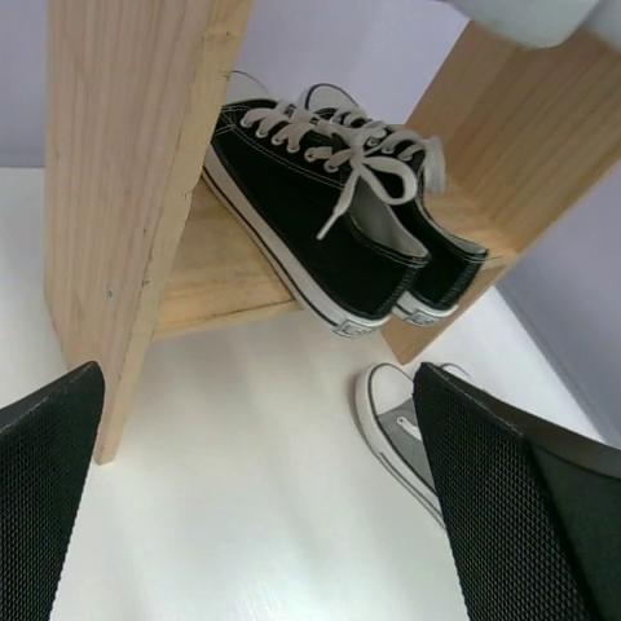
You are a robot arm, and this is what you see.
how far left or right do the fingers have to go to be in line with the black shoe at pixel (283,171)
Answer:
1.5 centimetres to the right.
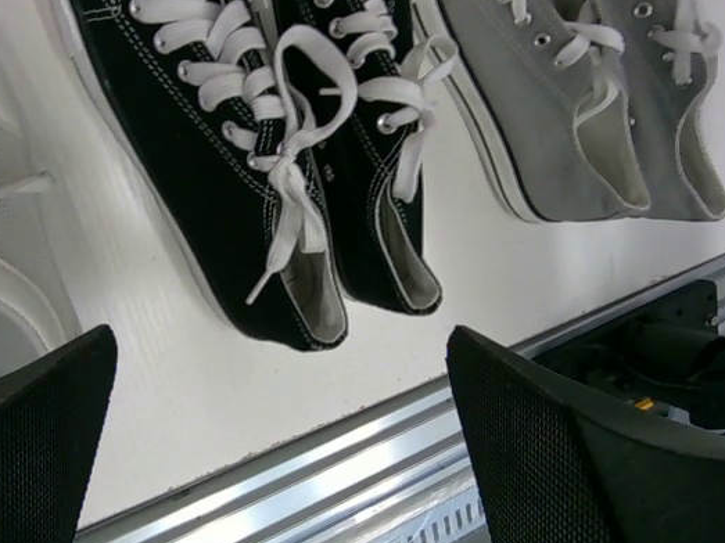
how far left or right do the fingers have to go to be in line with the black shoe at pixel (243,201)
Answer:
1.9 centimetres to the left.
